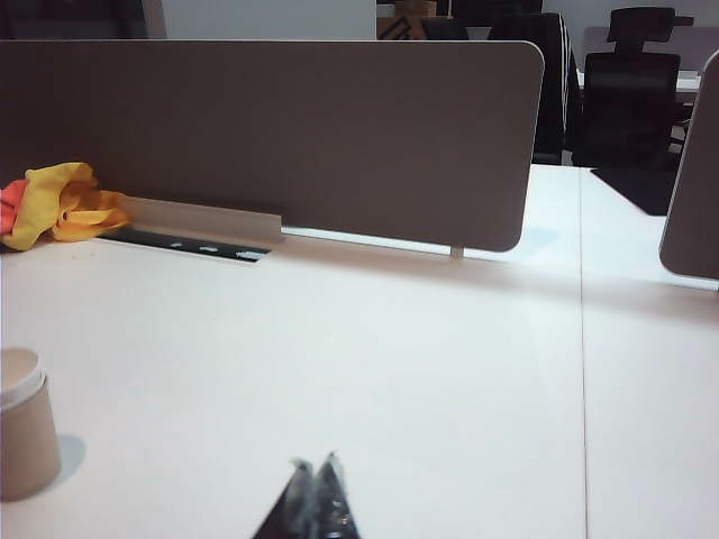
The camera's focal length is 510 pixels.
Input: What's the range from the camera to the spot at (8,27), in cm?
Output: Around 156.1 centimetres.
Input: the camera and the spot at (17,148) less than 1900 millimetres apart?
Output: Yes.
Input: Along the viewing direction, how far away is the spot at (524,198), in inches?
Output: Around 31.2 inches.
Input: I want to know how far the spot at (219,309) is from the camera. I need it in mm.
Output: Around 726 millimetres.
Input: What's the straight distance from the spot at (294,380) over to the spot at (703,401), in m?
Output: Around 0.438 metres.
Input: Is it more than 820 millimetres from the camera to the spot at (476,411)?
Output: No.
